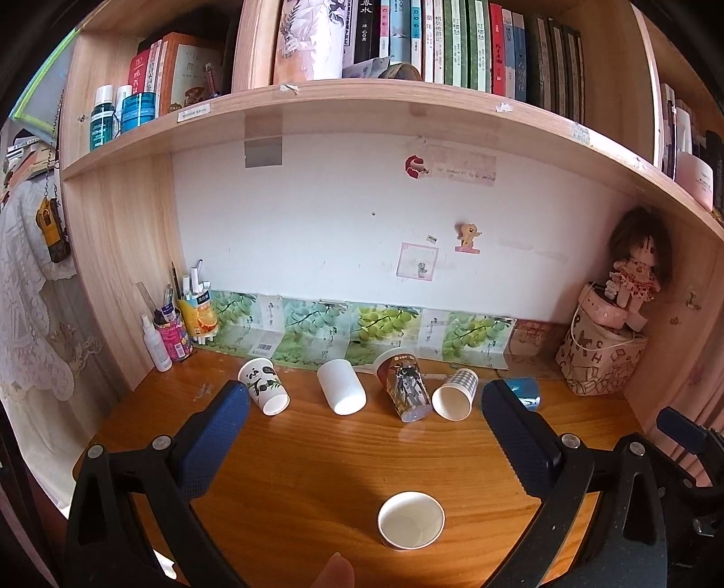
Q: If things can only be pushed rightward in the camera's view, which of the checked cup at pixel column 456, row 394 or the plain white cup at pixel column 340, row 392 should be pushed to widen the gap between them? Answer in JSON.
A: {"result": "the checked cup"}
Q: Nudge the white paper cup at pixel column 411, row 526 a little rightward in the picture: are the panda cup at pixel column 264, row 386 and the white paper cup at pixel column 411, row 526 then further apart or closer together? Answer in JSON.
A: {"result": "further apart"}
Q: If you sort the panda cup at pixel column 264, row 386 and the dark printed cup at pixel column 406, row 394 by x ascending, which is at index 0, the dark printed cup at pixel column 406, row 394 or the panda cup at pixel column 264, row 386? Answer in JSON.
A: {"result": "the panda cup"}
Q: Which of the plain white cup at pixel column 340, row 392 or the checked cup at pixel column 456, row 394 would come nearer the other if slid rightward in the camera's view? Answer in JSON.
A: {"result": "the plain white cup"}
